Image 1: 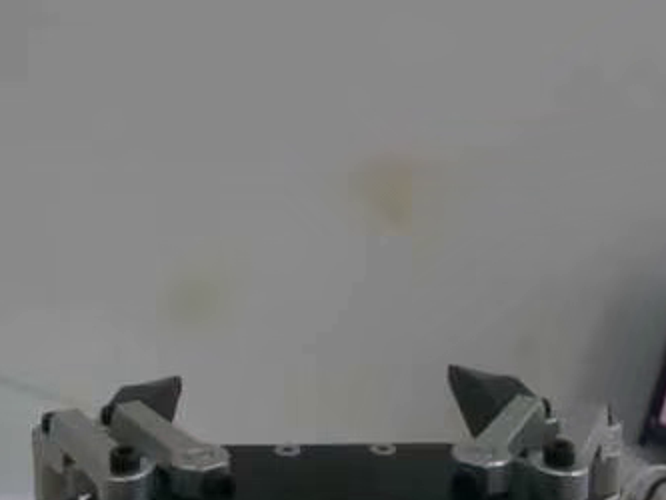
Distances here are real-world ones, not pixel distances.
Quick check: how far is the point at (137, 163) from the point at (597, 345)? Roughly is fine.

22 inches

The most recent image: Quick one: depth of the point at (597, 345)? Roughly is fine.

About 32 inches from the camera.

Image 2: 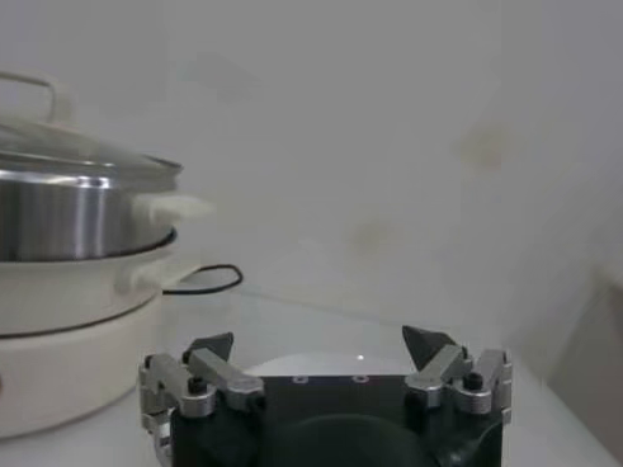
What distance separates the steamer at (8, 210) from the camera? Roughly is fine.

11 inches from the camera.

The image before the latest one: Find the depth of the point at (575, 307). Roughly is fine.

It's roughly 31 inches from the lens.

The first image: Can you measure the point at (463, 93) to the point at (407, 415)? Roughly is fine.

Straight line: 14 inches.

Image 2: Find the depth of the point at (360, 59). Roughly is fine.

It's roughly 27 inches from the lens.

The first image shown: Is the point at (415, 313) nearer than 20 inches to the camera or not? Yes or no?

no

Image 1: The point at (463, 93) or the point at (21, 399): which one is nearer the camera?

That's the point at (21, 399).

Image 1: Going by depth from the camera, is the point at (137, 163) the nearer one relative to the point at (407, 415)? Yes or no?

yes

